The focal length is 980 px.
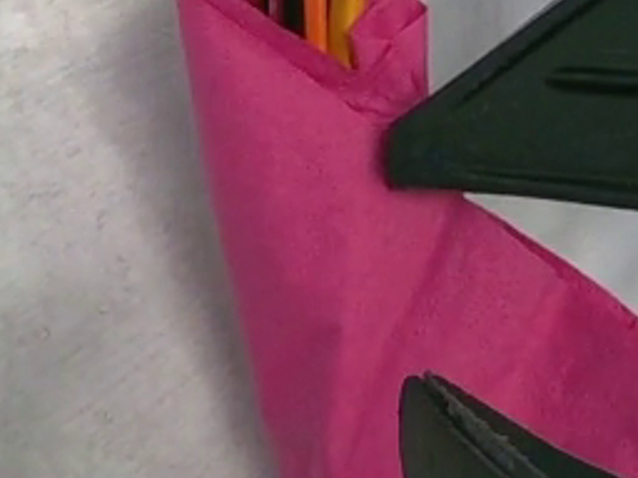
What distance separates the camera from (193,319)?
0.254 meters

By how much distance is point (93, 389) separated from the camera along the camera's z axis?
23.3 cm

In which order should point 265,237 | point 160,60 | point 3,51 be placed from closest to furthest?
point 265,237 < point 3,51 < point 160,60

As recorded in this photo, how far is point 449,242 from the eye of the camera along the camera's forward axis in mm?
219

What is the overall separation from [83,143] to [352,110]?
0.075 m

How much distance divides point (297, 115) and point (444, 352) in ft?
0.203

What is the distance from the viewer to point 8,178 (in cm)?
23.0

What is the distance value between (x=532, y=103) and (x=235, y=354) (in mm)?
104

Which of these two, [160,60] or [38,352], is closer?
[38,352]

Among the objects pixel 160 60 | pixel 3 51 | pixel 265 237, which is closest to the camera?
pixel 265 237

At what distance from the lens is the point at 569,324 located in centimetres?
22.1

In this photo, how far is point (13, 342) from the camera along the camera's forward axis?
0.223 meters

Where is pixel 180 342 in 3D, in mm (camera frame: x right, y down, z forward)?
(-36, 27, 251)

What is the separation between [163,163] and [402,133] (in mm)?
78

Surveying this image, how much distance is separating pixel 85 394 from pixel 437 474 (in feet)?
0.401

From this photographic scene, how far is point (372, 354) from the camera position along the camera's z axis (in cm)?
22.0

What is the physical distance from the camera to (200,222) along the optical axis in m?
0.262

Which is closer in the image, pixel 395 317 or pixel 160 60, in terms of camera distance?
pixel 395 317

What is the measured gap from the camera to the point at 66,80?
0.804ft

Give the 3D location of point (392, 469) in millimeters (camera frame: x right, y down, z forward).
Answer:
(17, 54, 230)

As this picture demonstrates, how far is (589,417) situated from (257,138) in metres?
0.094

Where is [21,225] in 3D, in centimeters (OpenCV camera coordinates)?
(-7.2, -0.3, 23.0)
